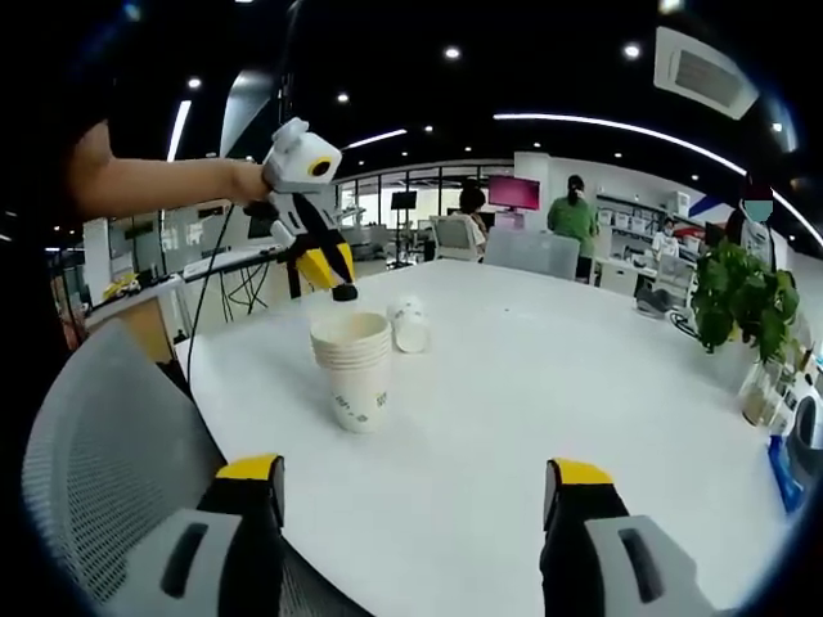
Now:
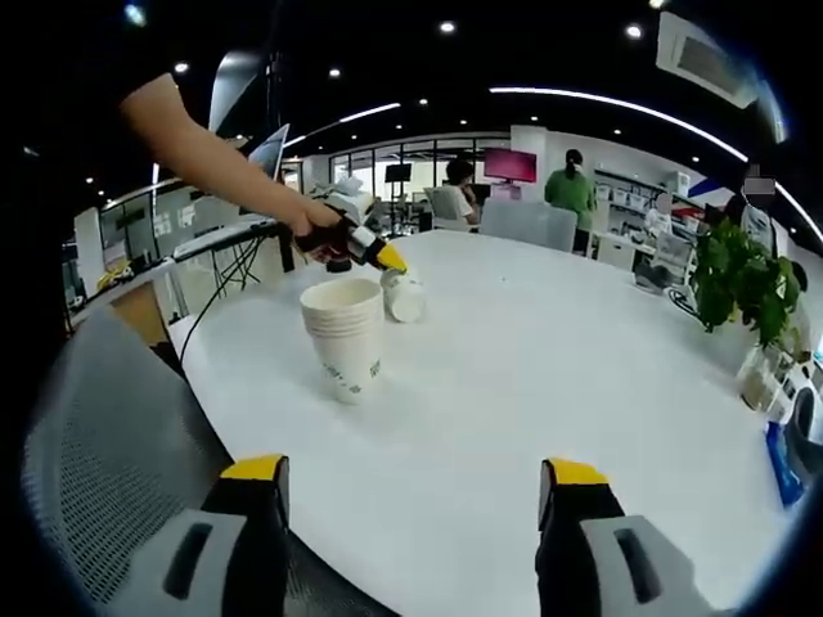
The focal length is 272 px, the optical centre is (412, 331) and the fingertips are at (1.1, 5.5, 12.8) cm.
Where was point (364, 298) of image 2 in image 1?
[373, 332]
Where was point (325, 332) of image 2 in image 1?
[334, 363]
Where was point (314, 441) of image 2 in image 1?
[318, 465]
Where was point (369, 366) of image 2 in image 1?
[376, 397]
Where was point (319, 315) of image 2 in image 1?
[328, 347]
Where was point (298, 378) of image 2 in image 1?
[305, 403]
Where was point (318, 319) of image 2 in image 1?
[327, 351]
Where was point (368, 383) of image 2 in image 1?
[374, 413]
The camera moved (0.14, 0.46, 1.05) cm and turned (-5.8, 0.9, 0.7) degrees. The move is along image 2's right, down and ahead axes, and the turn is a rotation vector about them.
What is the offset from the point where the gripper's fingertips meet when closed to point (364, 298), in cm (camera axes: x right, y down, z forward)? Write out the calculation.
Same point in image 1: (373, 332)
Lens distortion: small
Without the rotation = (373, 332) rotated by (5.8, -0.9, -0.7) degrees = (368, 305)
Shift in y = 305 − 298 = 7 px, too small to triangulate
Depth ≈ 25.2 cm
Right of the camera = (x − centre x) × depth / focal length = (364 − 412) × 25.2 / 272 = -4.4 cm
Down from the camera = (y − centre y) × depth / focal length = (298 − 331) × 25.2 / 272 = -3.1 cm
Offset = (right, down, depth) − fingertips = (-4.4, -3.1, 25.2) − (1.1, 5.5, 12.8) = (-5.5, -8.6, 12.4) cm
Is that point where the fingertips would close? no
